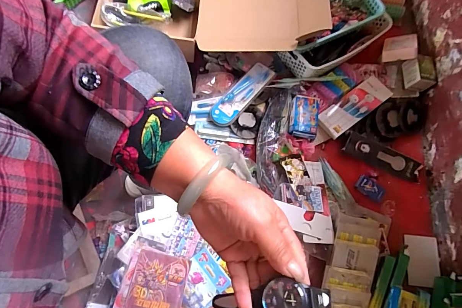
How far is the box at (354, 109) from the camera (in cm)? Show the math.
Edges: (316, 139), (385, 86)
Real size ≈ 22.9 cm
Apparent size = sqrt((385 - 316)^2 + (139 - 86)^2) = 87 px
Focal length ≈ 300 px
Distance = focal length * real size / apparent size = 300 * 22.9 / 87 = 79.0 cm
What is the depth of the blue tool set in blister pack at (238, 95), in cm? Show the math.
Edges: (266, 66), (214, 124)
Real size ≈ 20.4 cm
Apparent size = sqrt((266 - 214)^2 + (124 - 66)^2) = 78 px
Distance = focal length * real size / apparent size = 300 * 20.4 / 78 = 78.5 cm
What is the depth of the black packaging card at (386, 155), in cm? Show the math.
Edges: (345, 141), (420, 173)
Real size ≈ 20.8 cm
Apparent size = sqrt((420 - 345)^2 + (173 - 141)^2) = 82 px
Distance = focal length * real size / apparent size = 300 * 20.8 / 82 = 76.1 cm
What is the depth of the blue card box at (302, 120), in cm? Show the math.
Edges: (303, 95), (303, 138)
Real size ≈ 11.1 cm
Apparent size = 138 - 95 = 43 px
Distance = focal length * real size / apparent size = 300 * 11.1 / 43 = 77.4 cm
